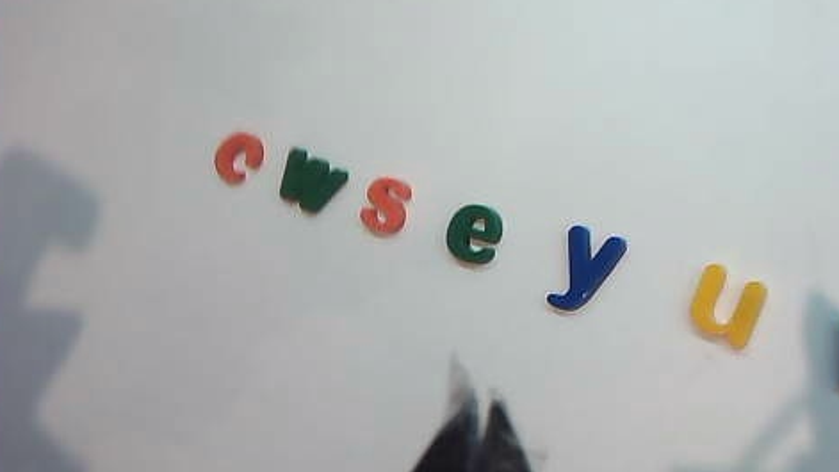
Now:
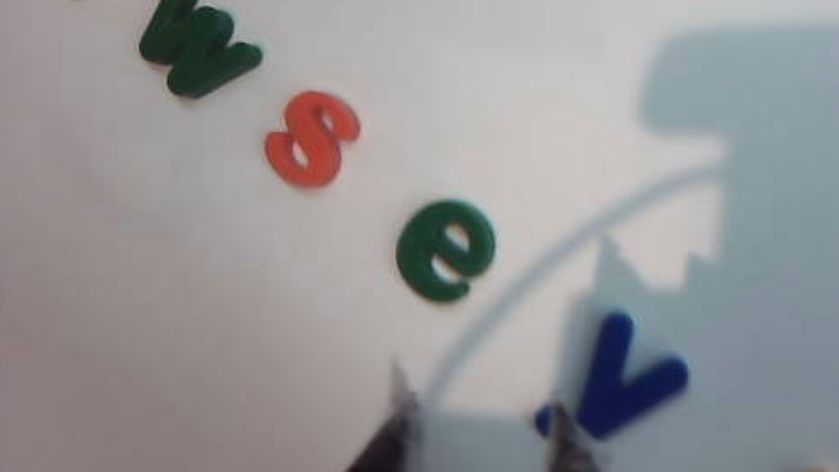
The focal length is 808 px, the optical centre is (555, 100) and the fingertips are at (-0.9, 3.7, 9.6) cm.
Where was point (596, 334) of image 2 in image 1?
[569, 245]
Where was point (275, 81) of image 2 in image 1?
[359, 184]
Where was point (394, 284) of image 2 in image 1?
[450, 266]
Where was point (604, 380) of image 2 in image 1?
[578, 265]
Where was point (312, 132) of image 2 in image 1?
[385, 202]
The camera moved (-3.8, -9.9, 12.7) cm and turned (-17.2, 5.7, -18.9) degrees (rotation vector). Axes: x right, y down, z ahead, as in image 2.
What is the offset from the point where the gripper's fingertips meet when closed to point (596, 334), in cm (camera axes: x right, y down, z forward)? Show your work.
Same point in image 1: (569, 245)
Lens distortion: small
Without the rotation = (569, 245) rotated by (17.2, -5.7, 18.9) degrees = (482, -12)
Shift in y = -12 - 334 = -346 px
Pixels from centre = -12 - 100 = -112 px
Depth = (focal length * move down - pixels from centre * move ahead) / shift = (808 * (-9.9) - (-112) * 12.7) / (-346) = (-7999.2 - (-1422.4)) / (-346) = -6576.8 / (-346) = 19.0 cm
Right of the camera = (x - centre x) * depth / focal length = (596 - 555) * 19.0 / 808 = 1.0 cm
Down from the camera = (y - centre y) * depth / focal length = (334 - 100) * 19.0 / 808 = 5.5 cm
Offset = (right, down, depth) - fingertips = (1.0, 5.5, 19.0) - (-0.9, 3.7, 9.6) = (1.9, 1.8, 9.4) cm
Is that point where the fingertips would close? no
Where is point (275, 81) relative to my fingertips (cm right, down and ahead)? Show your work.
Same point in image 1: (359, 184)
Lens distortion: small
Without the rotation = (359, 184) rotated by (17.2, -5.7, 18.9) degrees = (289, -145)
Shift in y = -145 - 81 = -226 px
Pixels from centre = -145 - 100 = -245 px
Depth = (focal length * move down - pixels from centre * move ahead) / shift = (808 * (-9.9) - (-245) * 12.7) / (-226) = (-7999.2 - (-3111.5)) / (-226) = -4887.7 / (-226) = 21.6 cm
Right of the camera = (x - centre x) * depth / focal length = (275 - 555) * 21.6 / 808 = -7.5 cm
Down from the camera = (y - centre y) * depth / focal length = (81 - 100) * 21.6 / 808 = -0.5 cm
Offset = (right, down, depth) - fingertips = (-7.5, -0.5, 21.6) - (-0.9, 3.7, 9.6) = (-6.6, -4.2, 12.0) cm
Is that point where the fingertips would close? no
